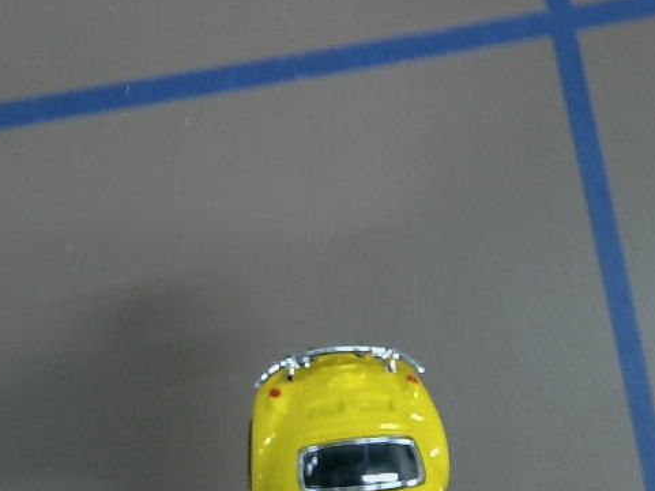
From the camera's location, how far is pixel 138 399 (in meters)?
0.233

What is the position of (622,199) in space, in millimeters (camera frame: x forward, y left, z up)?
(252, -116, 18)

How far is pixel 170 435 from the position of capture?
234 millimetres

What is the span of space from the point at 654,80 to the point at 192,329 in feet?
0.673

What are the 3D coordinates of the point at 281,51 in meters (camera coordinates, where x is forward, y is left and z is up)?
(0.243, 0.018, 0.075)

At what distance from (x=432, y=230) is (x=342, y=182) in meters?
0.039

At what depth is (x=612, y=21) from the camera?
254mm

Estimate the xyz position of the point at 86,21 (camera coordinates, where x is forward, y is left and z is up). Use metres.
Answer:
(0.235, 0.090, 0.084)

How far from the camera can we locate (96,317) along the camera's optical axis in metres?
0.231

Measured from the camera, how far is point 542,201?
0.249 m

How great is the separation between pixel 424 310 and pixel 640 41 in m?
0.137

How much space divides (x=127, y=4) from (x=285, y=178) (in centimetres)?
8.8

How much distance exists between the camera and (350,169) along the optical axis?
0.243 metres

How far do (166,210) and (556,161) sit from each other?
152mm

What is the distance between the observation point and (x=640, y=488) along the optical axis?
0.252 metres

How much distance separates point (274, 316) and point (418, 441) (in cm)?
11.8

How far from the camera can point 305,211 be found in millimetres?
241

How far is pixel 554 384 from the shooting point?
24.7cm

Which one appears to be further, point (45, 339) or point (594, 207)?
point (594, 207)
